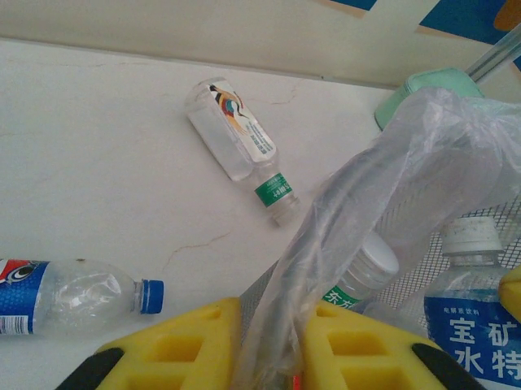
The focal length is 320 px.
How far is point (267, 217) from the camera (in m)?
0.420
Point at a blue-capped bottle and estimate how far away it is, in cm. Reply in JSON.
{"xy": [82, 296], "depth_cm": 26.0}
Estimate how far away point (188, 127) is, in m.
0.434
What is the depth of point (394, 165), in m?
0.103
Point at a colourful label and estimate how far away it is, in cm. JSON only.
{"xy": [20, 275], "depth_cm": 24.2}
